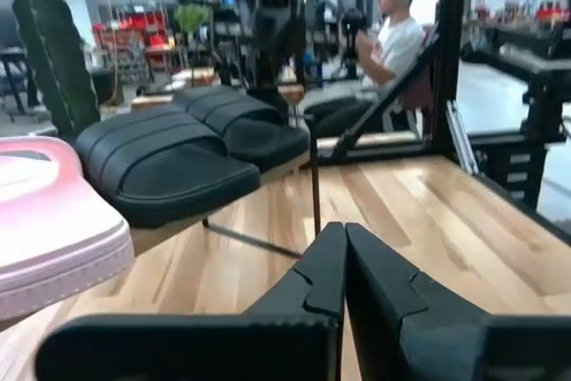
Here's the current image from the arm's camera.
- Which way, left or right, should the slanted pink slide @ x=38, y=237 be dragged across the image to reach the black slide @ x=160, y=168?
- right
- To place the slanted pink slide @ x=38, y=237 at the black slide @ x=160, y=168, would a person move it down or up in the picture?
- up
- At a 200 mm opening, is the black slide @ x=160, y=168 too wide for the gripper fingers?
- no
